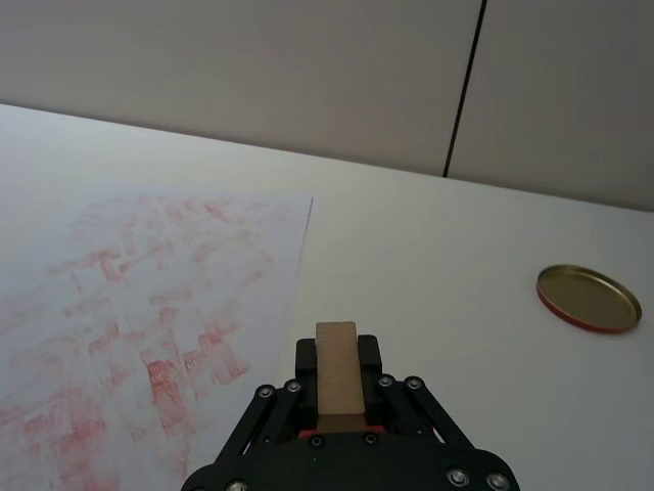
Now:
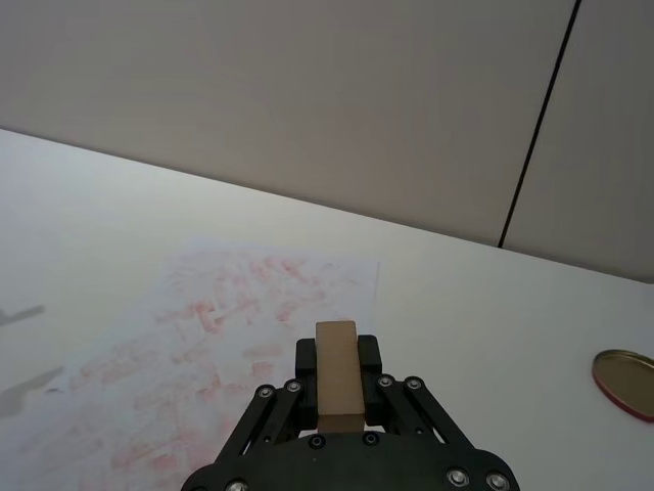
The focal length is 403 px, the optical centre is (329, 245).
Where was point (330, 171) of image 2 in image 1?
[259, 106]
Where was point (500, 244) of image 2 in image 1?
[444, 173]
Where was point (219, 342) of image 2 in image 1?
[122, 289]
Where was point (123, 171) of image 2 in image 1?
[25, 122]
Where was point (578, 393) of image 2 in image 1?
[520, 311]
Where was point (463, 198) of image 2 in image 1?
[403, 127]
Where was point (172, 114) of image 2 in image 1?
[74, 51]
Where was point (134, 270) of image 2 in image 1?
[27, 222]
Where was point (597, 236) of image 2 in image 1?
[542, 158]
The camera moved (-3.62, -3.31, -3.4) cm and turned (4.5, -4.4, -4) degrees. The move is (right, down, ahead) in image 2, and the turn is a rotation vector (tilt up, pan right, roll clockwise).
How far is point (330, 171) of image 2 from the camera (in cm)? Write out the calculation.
Match in image 1: (259, 106)
Lens distortion: small
With the camera's turn undone = (259, 106) rotated by (-4.5, 4.4, 4) degrees = (300, 138)
Disparity in y = 138 - 171 = -33 px
Pixels from centre = 138 - 245 = -107 px
Depth = (focal length × move down - pixels from centre × move ahead) / disparity = (403 × (-3.31) - (-107) × (-3.4)) / (-33) = (-1333.93 - 363.8) / (-33) = -1697.73 / (-33) = 51.4 cm
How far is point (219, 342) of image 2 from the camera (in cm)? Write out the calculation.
Match in image 1: (122, 289)
Lens distortion: small
With the camera's turn undone = (122, 289) rotated by (-4.5, 4.4, 4) degrees = (154, 306)
Disparity in x = 154 - 219 = -65 px
Pixels from centre = 154 - 329 = -175 px
Depth = (focal length × move right - pixels from centre × move ahead) / disparity = (403 × (-3.62) - (-175) × (-3.4)) / (-65) = (-1458.86 - 595) / (-65) = -2053.86 / (-65) = 31.6 cm
